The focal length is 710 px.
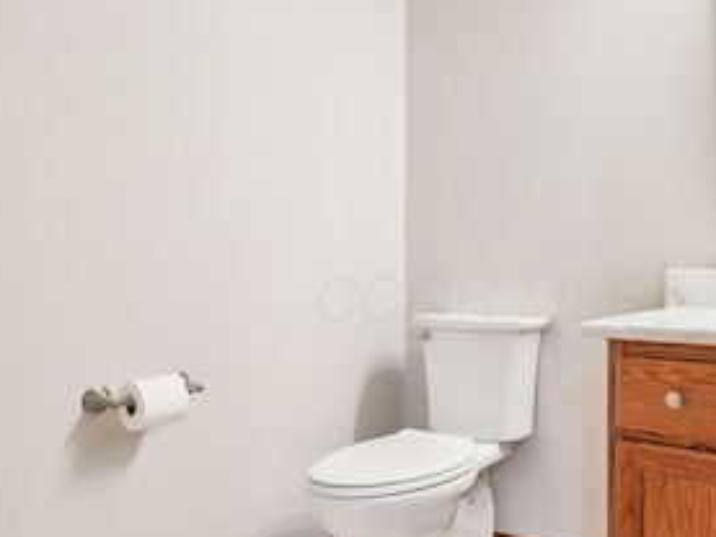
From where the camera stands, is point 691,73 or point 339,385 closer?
point 691,73

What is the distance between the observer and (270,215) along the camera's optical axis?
2061 mm

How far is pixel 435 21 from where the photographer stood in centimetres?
239

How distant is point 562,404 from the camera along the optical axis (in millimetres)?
2036

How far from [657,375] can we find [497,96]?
1170mm

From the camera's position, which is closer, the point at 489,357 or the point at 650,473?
the point at 650,473

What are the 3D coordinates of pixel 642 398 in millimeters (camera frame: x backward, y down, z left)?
(-1351, 267, -583)

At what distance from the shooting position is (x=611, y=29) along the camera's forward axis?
1.96 meters

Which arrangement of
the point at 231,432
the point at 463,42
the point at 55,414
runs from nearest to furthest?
the point at 55,414 → the point at 231,432 → the point at 463,42

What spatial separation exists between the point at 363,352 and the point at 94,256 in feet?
2.99

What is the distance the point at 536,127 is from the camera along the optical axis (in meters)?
2.11

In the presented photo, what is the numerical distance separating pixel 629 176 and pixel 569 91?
0.32 meters

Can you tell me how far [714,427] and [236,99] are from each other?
1444mm

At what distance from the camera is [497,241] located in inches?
86.6

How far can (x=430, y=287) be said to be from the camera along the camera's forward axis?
2.39 meters

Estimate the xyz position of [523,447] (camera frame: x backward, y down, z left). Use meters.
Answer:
(-2.11, 0.56, -0.52)

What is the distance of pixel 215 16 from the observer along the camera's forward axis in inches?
76.6

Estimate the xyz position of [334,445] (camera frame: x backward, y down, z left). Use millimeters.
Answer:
(-2230, 557, 56)

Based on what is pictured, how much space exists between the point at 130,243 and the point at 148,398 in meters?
0.37

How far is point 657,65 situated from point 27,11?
59.7 inches

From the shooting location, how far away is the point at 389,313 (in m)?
2.42

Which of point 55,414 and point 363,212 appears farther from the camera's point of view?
point 363,212

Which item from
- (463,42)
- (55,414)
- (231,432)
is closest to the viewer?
(55,414)
